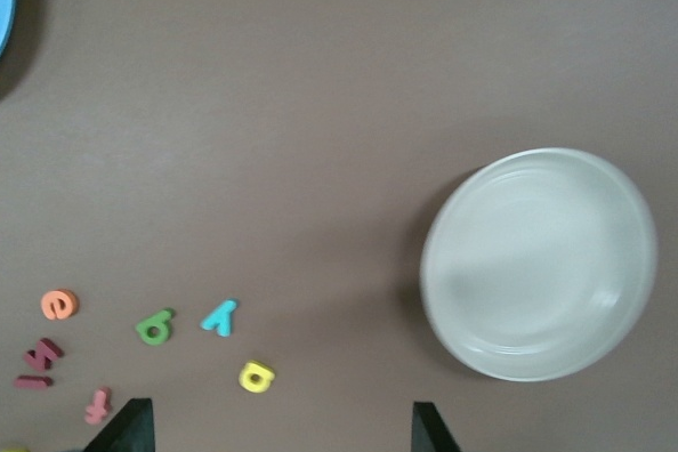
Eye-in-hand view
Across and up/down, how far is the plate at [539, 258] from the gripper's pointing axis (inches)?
Right: 8.2 inches; up: 1.1 inches.
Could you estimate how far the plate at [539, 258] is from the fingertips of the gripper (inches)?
Approx. 12.1 inches.
